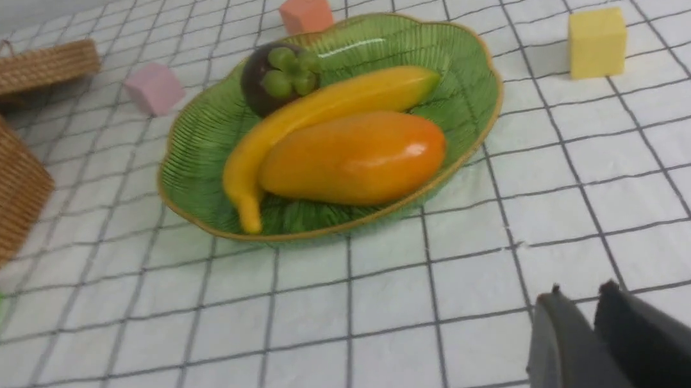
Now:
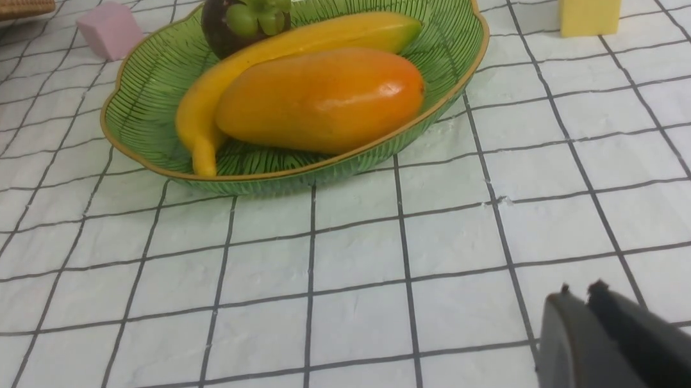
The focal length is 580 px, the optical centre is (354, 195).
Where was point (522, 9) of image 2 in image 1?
[533, 52]
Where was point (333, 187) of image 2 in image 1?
[366, 236]
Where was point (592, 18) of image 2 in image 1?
[599, 62]
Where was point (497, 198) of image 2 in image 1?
[516, 243]
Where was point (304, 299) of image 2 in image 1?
[344, 342]
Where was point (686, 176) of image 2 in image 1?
[687, 216]
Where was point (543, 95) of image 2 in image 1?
[556, 141]
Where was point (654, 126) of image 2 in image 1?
[658, 168]
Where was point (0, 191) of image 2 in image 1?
[64, 247]
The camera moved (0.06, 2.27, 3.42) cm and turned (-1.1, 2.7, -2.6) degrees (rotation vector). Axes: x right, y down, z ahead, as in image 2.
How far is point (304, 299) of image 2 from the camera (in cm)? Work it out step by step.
In image 1: (344, 342)
Lens distortion: small
With the camera's turn undone = (344, 342) rotated by (1.1, -2.7, 2.6) degrees = (310, 329)
Disparity in y = 329 − 299 = 30 px
Pixels from centre = 329 − 195 = 134 px
Depth = (focal length × move down − pixels from centre × move ahead) ÷ disparity = (580 × 2.27 − 134 × 3.42) ÷ 30 = (1316.6 − 458.28) ÷ 30 = 858.32 ÷ 30 = 28.6 cm
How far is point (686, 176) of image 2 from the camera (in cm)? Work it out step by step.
In image 1: (687, 216)
Lens distortion: small
With the camera's turn undone = (687, 216) rotated by (1.1, -2.7, 2.6) degrees = (650, 219)
Disparity in y = 219 − 176 = 43 px
Pixels from centre = 219 − 195 = 24 px
Depth = (focal length × move down − pixels from centre × move ahead) ÷ disparity = (580 × 2.27 − 24 × 3.42) ÷ 43 = (1316.6 − 82.08) ÷ 43 = 1234.52 ÷ 43 = 28.7 cm
